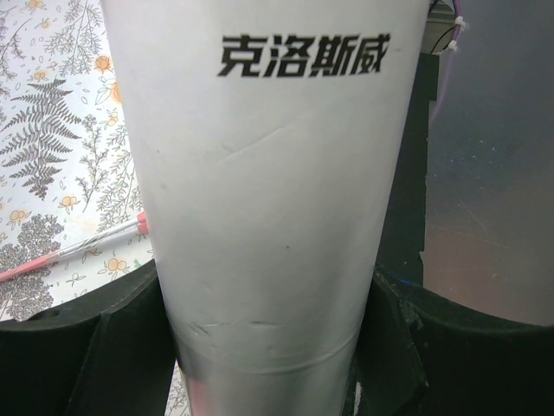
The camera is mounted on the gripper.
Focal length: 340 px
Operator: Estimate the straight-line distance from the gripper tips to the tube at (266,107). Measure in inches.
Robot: 4.0 in
